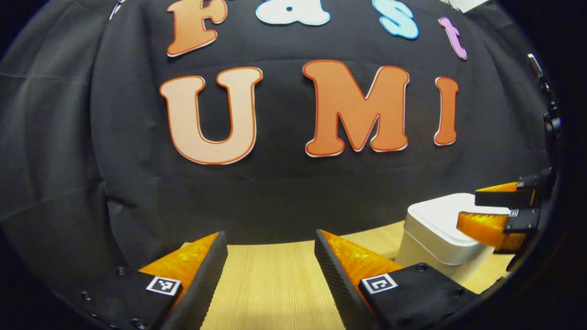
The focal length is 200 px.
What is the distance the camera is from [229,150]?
52.2 centimetres

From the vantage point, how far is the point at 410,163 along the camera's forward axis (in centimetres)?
61.3

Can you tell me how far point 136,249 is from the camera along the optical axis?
0.43 m

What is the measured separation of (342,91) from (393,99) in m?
0.19

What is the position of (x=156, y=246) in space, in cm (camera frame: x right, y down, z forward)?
(-46.8, 34.4, 50.5)

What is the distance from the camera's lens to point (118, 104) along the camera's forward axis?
39.8 centimetres

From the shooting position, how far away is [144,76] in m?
0.43

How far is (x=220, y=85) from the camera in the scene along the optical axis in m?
0.47

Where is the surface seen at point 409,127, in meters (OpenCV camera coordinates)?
(0.406, -0.136, 0.577)

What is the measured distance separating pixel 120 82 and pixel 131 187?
399 millimetres

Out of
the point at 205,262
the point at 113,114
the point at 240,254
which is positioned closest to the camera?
the point at 205,262

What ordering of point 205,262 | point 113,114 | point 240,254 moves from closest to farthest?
point 205,262 → point 113,114 → point 240,254

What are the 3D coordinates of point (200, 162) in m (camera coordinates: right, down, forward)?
(-0.271, -0.004, 0.523)

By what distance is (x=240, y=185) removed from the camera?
56.4 centimetres

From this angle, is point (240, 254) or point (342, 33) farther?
point (240, 254)

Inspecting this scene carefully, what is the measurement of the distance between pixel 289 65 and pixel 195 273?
22.09 inches

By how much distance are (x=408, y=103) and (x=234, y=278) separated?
2.783ft

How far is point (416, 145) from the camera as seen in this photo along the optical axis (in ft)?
1.95

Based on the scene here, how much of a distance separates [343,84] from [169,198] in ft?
2.25

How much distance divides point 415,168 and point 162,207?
2.979 feet

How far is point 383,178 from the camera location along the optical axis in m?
0.62

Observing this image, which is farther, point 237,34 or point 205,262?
point 237,34

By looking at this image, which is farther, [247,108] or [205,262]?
[247,108]
